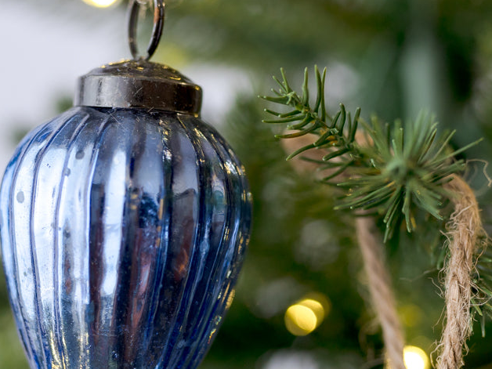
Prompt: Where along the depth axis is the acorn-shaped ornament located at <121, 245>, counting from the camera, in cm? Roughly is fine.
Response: 20 cm

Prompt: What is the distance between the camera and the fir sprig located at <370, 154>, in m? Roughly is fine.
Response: 0.20 m

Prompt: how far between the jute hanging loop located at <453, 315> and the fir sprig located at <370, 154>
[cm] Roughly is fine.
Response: 3 cm

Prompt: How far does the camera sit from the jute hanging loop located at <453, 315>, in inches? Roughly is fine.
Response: 8 in

